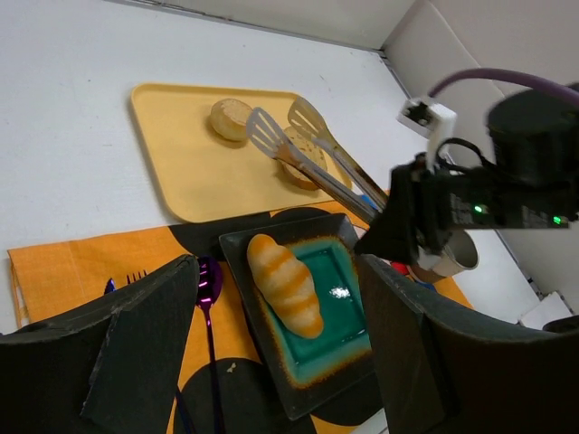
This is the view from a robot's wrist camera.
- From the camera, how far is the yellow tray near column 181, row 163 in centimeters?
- 44.9 centimetres
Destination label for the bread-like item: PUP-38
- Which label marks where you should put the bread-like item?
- PUP-38
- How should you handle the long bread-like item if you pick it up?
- Gently, without squeezing hard
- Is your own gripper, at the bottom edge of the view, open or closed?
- My gripper is open, with its two black fingers spread apart.
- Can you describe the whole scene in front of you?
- A yellow tray with two round tan pieces sits on a white surface, near an orange and black cloth. On the cloth are a dark tray with a teal inside holding a long golden bread-like item, and a purple-headed utensil. On the right, a black robotic device is by a pair of slotted metal tongs.
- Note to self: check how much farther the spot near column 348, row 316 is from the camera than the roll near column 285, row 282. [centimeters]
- 6.4 centimetres
